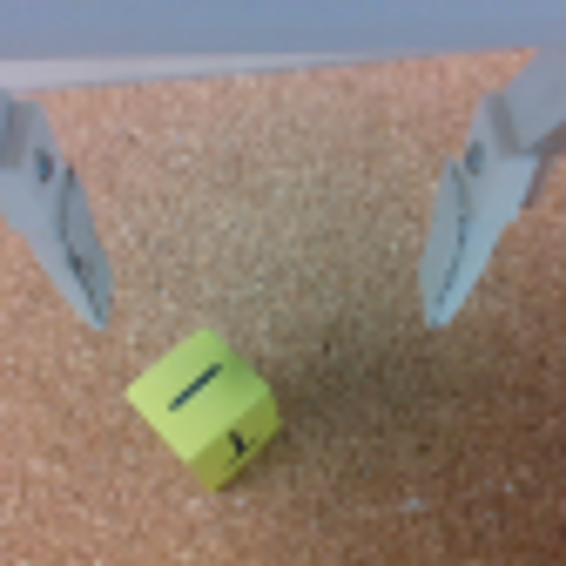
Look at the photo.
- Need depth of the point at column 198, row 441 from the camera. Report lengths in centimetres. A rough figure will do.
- ~21 centimetres
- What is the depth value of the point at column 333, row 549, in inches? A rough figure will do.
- ~9 inches
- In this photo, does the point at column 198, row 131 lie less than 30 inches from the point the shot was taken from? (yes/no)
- yes
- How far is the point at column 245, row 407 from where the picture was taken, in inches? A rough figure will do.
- ~8 inches
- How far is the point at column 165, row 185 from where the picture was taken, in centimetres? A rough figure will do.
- ~31 centimetres
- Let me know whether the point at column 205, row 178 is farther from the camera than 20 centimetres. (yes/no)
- yes
